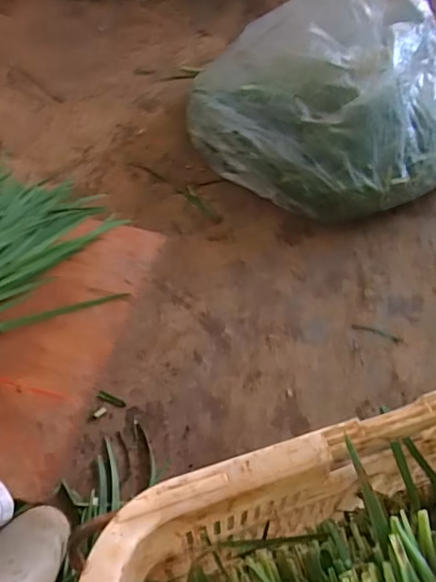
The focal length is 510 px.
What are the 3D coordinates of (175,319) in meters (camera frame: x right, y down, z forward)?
(-0.067, 0.045, 0.818)

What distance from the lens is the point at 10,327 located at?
53.0 centimetres

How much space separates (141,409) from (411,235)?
1.869 feet

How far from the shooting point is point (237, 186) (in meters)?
0.986

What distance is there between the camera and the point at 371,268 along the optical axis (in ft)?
2.854

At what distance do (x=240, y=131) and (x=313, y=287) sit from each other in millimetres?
328

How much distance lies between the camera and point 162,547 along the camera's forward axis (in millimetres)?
367

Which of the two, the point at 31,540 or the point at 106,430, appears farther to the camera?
the point at 106,430

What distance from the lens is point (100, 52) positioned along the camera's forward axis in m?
1.196

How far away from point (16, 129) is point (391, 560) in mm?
1011

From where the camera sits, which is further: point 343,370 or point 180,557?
point 343,370

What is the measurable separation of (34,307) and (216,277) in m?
0.371

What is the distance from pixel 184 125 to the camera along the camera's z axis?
3.354ft

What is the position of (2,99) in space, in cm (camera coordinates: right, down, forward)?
(-46.4, -41.2, 109.1)

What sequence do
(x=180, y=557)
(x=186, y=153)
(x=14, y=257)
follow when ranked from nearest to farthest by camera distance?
1. (x=180, y=557)
2. (x=14, y=257)
3. (x=186, y=153)

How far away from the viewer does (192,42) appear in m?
1.246

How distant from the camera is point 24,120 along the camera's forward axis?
1.076 m

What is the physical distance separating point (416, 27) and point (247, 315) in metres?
0.574

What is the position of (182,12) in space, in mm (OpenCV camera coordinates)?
(-94, -730, 1311)

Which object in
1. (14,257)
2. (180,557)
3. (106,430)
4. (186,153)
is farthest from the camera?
(186,153)

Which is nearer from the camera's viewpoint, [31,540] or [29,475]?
[29,475]

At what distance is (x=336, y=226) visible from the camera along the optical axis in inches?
36.24

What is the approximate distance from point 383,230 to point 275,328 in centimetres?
28.9
